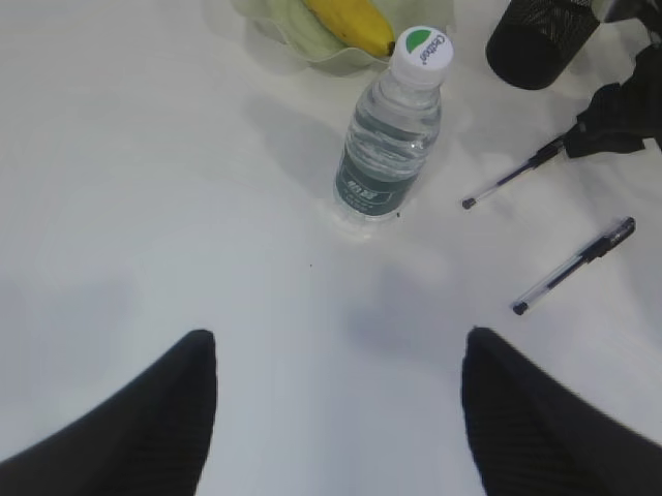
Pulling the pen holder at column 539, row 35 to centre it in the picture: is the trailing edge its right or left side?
Right
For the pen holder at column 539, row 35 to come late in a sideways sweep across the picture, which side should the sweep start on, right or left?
Left
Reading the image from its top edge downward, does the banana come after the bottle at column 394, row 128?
No
